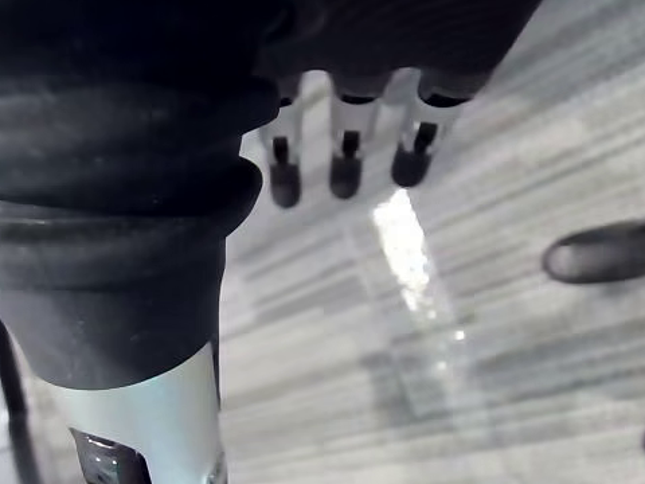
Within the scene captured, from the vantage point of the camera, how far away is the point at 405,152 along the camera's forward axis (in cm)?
18.6

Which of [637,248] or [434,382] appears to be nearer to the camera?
[637,248]

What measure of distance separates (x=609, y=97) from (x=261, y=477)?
81.5cm

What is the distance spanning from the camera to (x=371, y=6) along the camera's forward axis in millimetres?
68

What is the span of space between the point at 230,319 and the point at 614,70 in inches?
27.43

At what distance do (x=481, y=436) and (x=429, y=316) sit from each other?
0.176m

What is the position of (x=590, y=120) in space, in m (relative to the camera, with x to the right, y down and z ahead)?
(0.326, -0.148, 0.505)

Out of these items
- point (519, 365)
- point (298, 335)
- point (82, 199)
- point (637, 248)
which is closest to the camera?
point (82, 199)

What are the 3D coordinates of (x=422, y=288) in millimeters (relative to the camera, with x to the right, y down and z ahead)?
(147, 68, 604)

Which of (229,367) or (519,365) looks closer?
(519,365)

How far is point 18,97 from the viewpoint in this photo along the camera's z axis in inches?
1.84

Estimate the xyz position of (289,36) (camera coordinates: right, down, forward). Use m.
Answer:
(-0.005, -0.031, 0.061)

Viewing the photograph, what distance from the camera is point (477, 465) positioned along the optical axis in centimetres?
57.7

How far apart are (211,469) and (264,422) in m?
0.732

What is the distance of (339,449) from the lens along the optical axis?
68.0 cm

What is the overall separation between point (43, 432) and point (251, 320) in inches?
29.05

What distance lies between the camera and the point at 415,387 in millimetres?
614

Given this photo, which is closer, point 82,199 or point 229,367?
point 82,199

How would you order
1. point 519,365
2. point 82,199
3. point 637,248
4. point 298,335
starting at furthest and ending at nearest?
1. point 298,335
2. point 519,365
3. point 637,248
4. point 82,199

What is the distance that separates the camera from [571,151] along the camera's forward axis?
51.5 cm

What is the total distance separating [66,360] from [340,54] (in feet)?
0.251

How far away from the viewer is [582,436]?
51.8 cm

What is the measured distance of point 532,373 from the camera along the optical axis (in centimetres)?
54.2
